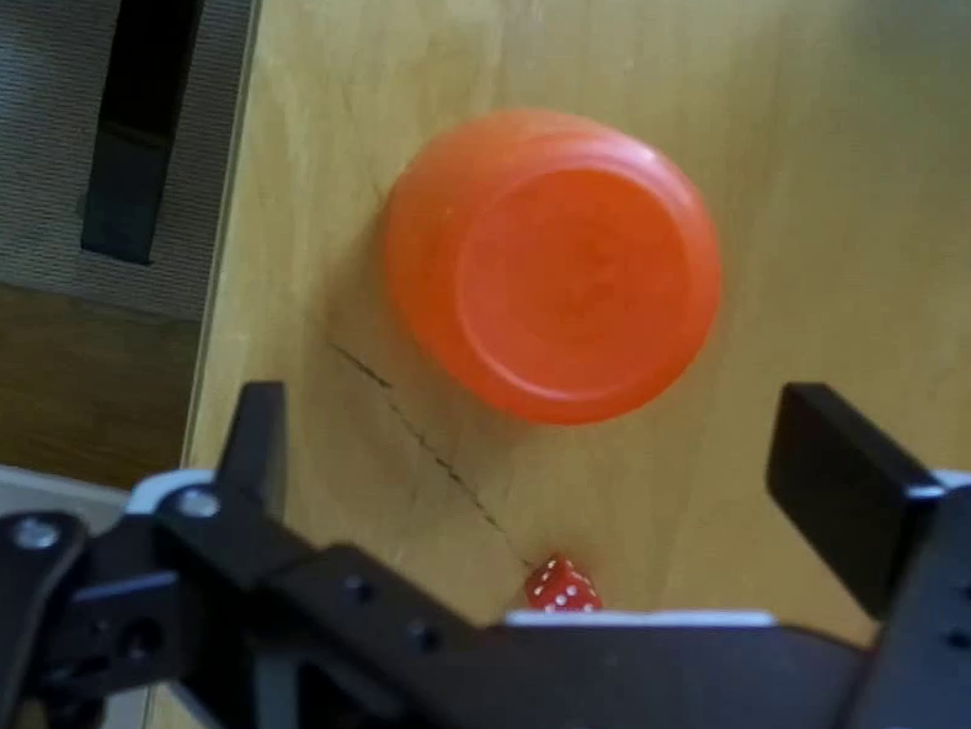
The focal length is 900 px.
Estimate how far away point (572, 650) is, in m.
0.090
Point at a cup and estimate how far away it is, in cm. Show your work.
Location: (582, 278)
Endpoints: (481, 400), (616, 130)
Size in the image = sqrt((616 - 481)^2 + (400 - 130)^2) = 302 px
Real size ≈ 5.6 cm
Depth = focal length * real size / size in the image = 900 * 5.6 / 302 = 16.7 cm
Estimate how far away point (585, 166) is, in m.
0.164
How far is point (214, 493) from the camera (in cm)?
11.7
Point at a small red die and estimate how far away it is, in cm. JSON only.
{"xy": [561, 585], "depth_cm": 26.1}
